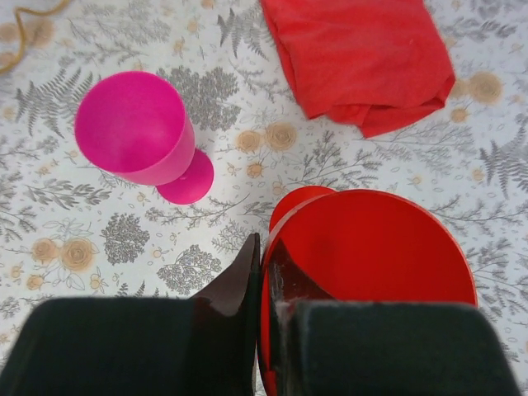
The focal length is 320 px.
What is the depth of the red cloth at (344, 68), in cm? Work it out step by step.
Real size ≈ 20.9 cm
Edges: (283, 68), (452, 68)
Size in pixels = 452 − 283 = 169 px
Distance = focal length × real size ÷ size in pixels = 320 × 20.9 ÷ 169 = 39.6 cm
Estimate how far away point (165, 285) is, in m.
0.38
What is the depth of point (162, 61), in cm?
43.3
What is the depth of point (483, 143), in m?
0.41
